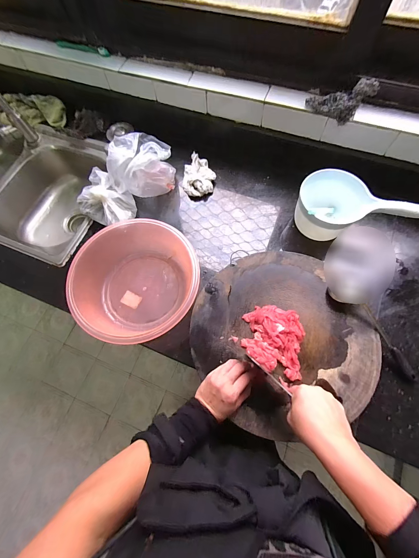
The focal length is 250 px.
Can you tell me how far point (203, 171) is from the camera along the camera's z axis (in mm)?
704

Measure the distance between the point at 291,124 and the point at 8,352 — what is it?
1.74m

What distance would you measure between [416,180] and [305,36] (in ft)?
1.34

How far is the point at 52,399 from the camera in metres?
1.30

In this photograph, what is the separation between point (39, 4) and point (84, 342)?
51.71 inches

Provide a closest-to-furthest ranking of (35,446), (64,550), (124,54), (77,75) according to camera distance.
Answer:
(64,550) → (124,54) → (77,75) → (35,446)

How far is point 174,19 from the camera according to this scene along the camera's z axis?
23.33 inches

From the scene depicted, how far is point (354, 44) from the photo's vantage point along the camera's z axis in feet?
1.65

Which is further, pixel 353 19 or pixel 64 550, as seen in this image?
pixel 353 19

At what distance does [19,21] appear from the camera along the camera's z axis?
0.76 metres

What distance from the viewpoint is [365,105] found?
558 mm

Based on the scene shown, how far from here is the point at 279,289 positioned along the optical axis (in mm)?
552

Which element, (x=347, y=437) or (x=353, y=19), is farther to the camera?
(x=353, y=19)

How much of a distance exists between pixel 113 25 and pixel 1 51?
0.45 metres

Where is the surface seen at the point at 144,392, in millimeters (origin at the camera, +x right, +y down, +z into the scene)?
(-326, 569, 1275)

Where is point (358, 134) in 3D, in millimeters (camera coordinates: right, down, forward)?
(347, -338, 592)

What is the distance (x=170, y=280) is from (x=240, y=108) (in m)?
0.47

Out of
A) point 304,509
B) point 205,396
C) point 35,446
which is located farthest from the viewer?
point 35,446

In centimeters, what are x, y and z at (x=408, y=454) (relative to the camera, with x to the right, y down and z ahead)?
(36.6, 32.3, 46.9)

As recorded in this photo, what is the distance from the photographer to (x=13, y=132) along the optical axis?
77.8cm

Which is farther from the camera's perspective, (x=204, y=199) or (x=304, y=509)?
(x=204, y=199)

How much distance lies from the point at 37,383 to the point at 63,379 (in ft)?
0.46

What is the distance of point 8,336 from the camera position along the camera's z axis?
1.44 metres
